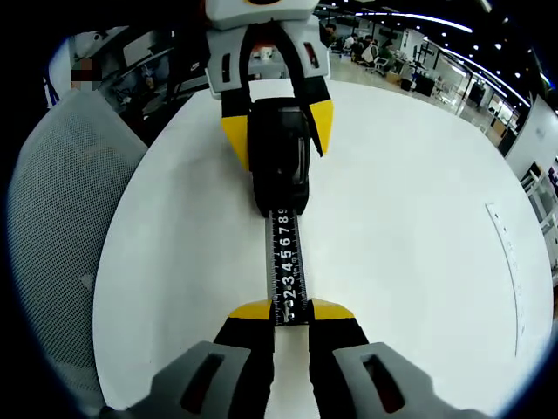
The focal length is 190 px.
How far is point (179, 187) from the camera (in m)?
0.190
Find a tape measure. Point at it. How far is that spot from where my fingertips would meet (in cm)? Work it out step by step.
Where the fingertips would meet: pixel (291, 299), depth ≈ 12.5 cm
Tape measure: pixel (289, 297), depth ≈ 11.8 cm
Forward = object depth - fingertip depth = 11.8 - 12.5 = -0.7 cm
Right of the fingertips ≈ -0.1 cm
Down from the fingertips ≈ -0.5 cm
Distance = √(forward² + right² + down²) = √((-0.7)² + (-0.1)² + (-0.5)²) = 0.9 cm
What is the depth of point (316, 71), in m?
0.114
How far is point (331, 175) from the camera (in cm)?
19.7
